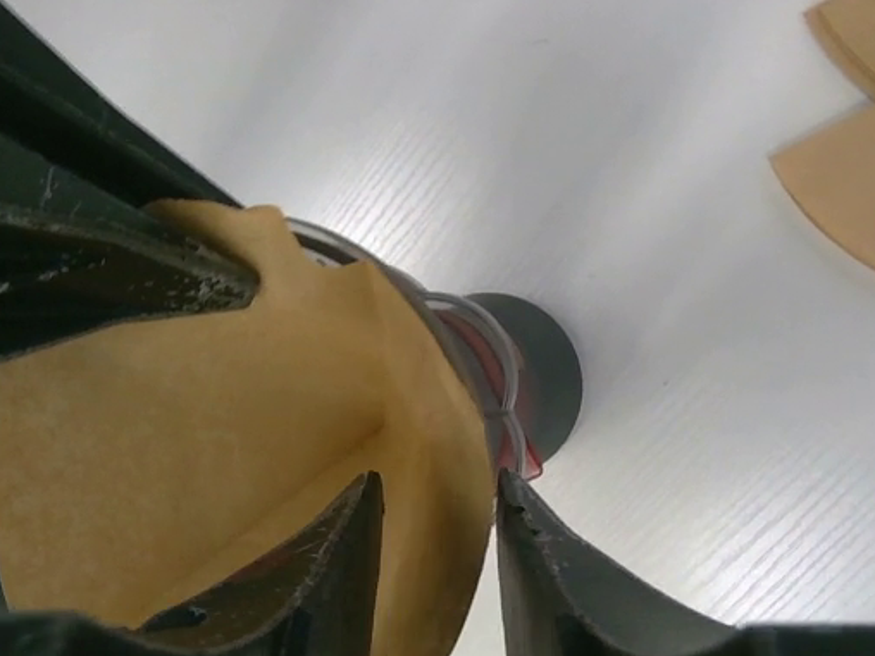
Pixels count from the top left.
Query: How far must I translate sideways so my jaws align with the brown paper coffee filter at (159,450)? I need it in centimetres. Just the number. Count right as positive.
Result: -6.5
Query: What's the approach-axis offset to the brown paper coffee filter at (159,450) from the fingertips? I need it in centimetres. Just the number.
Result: 1.1
